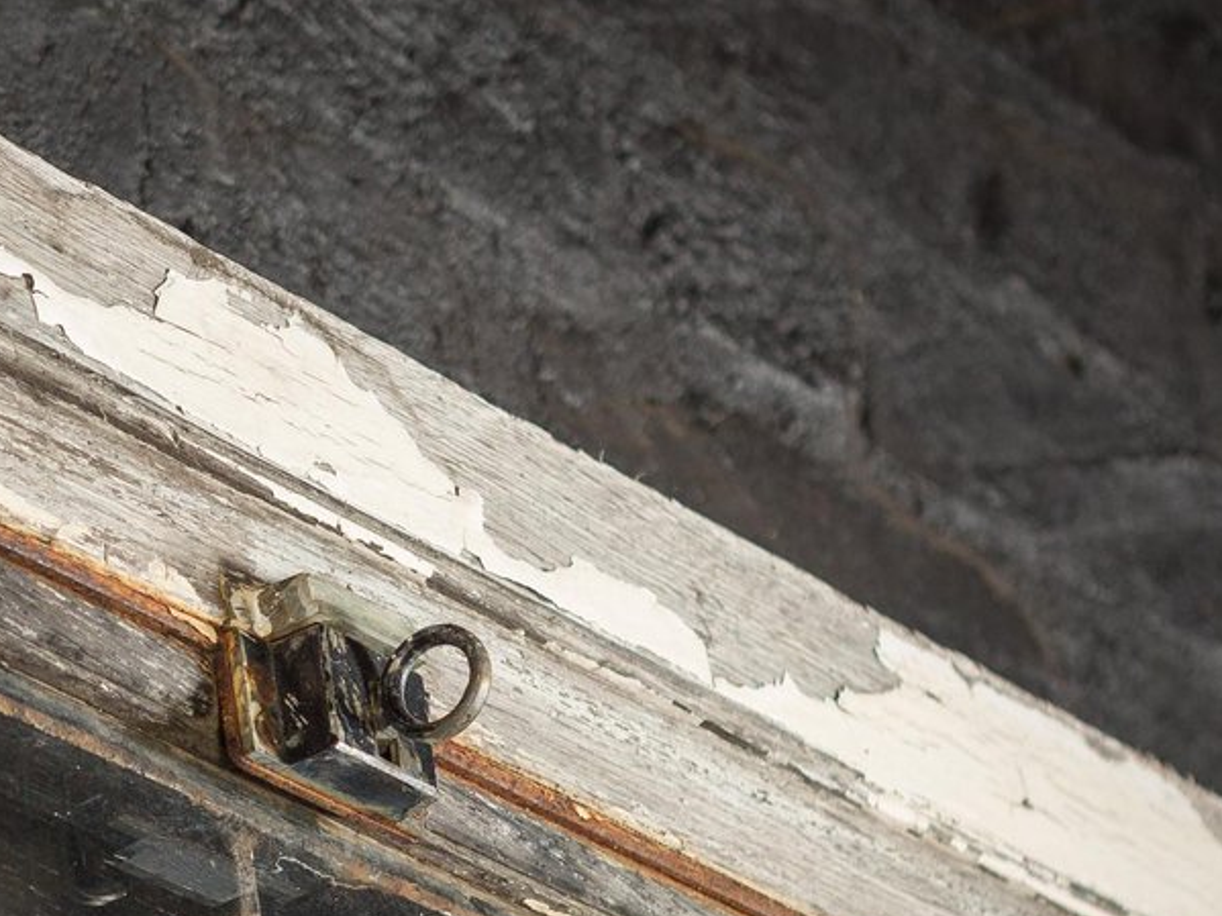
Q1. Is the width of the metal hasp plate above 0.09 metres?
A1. nope

